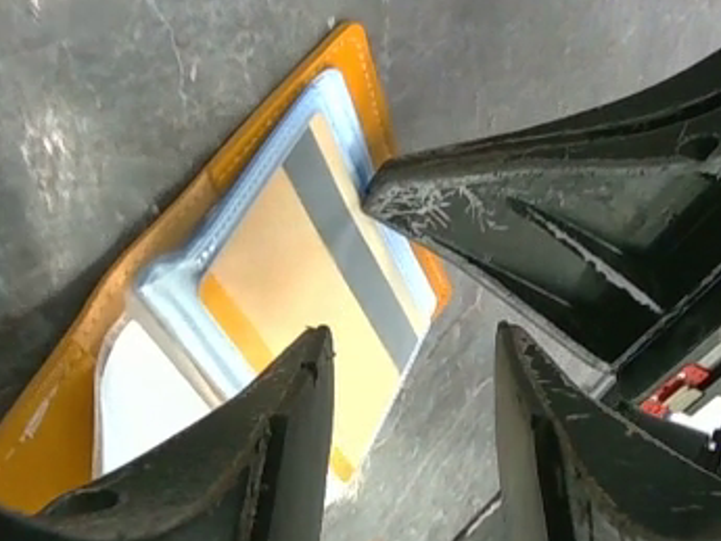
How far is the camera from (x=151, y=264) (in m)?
0.162

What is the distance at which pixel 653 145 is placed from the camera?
0.188 m

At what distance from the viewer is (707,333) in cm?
19.3

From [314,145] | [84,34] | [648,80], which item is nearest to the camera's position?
[84,34]

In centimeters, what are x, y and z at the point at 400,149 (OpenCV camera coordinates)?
(1.2, -3.5, 23.4)

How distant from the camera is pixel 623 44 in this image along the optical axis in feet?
1.237

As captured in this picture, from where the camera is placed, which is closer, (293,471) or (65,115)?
(293,471)

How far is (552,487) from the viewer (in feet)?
0.280

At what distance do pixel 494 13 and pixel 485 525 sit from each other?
0.243 m

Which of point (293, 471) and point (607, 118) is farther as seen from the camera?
point (607, 118)

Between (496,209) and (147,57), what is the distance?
93 mm

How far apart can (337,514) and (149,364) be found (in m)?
0.122

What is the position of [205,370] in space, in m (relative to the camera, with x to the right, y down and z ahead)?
(-0.032, 0.021, 0.176)

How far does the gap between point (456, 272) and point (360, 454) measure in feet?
0.256

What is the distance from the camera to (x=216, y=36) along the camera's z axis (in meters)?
0.164

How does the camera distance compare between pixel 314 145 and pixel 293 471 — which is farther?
pixel 314 145

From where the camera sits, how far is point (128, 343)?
0.518 feet

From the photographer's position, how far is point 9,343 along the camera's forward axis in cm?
14.5

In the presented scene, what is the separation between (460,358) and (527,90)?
10.3 cm

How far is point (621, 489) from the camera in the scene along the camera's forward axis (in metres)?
0.076

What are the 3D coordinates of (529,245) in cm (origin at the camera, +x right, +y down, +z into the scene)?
(4.4, -0.7, 21.0)

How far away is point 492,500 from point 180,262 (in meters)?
0.276

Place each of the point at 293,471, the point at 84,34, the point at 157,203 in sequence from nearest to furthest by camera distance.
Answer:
1. the point at 293,471
2. the point at 84,34
3. the point at 157,203
